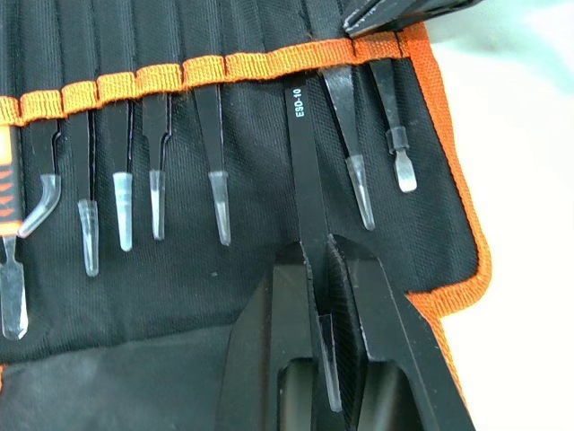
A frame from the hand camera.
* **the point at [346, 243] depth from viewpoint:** 92mm
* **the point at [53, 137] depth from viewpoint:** 133mm
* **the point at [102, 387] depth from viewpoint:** 119mm
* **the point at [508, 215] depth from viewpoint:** 123mm
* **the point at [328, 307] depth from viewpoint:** 95mm
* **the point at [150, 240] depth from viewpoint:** 127mm
